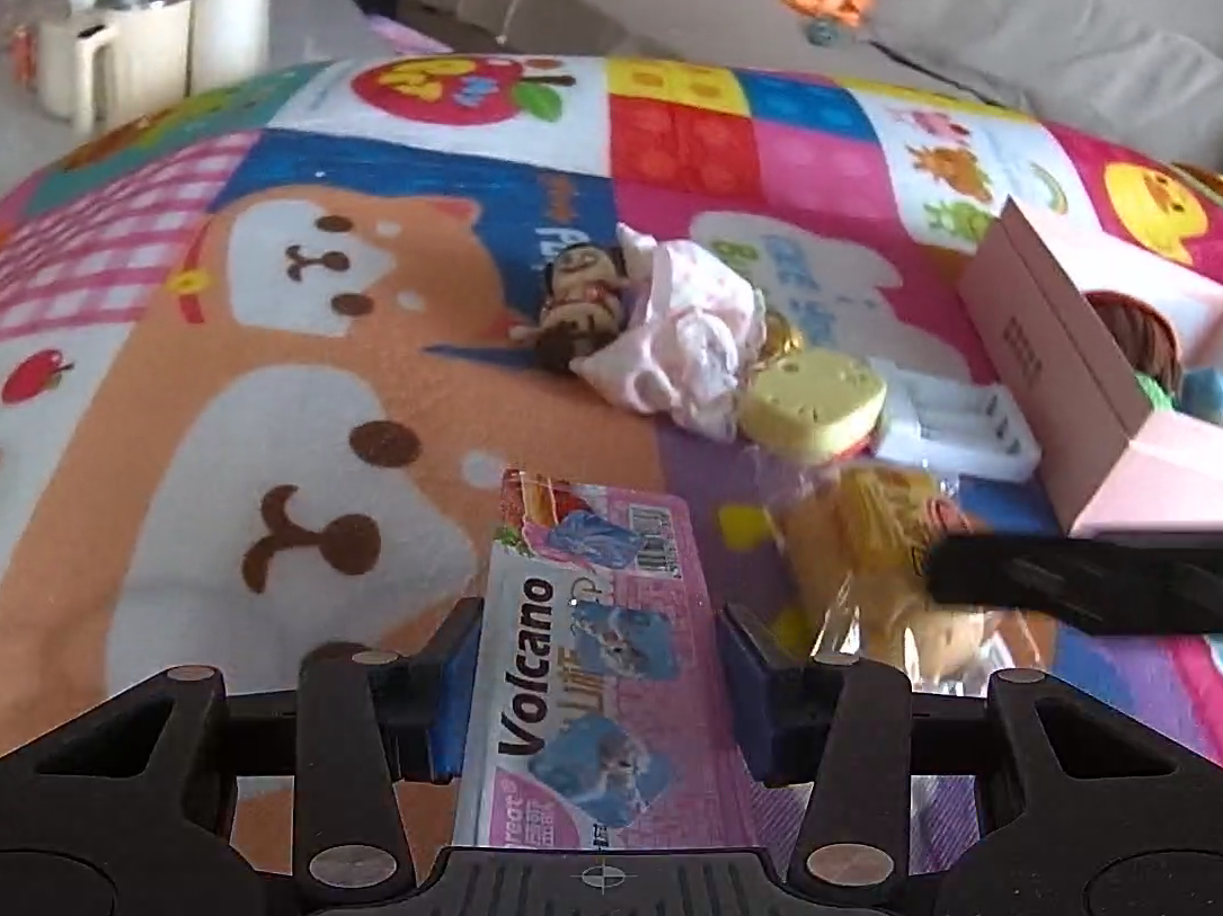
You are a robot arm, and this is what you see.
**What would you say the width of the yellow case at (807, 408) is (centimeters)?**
Roughly 4.7cm.

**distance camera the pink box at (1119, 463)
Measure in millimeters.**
About 281mm.

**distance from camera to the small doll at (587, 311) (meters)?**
Somewhere near 0.302m.

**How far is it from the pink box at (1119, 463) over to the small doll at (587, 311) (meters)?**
Around 0.213m, point to point.

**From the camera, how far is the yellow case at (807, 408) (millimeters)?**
286mm from the camera.

